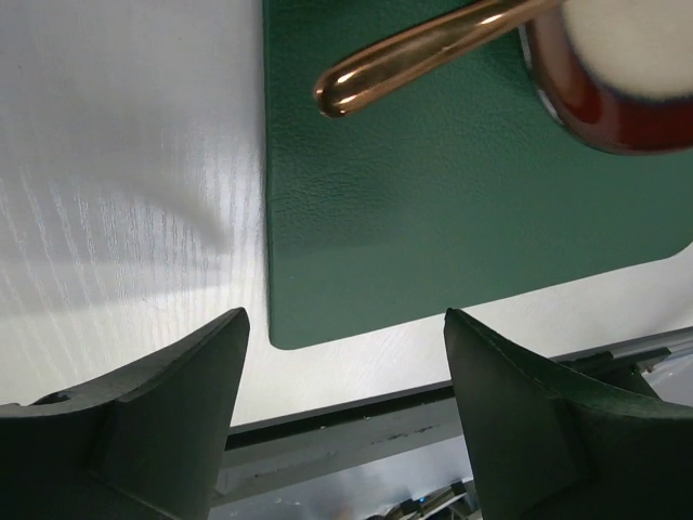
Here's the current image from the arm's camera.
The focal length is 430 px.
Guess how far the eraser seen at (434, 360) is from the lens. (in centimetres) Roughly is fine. I don't see an eraser.
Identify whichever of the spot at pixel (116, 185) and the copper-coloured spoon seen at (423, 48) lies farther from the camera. the spot at pixel (116, 185)
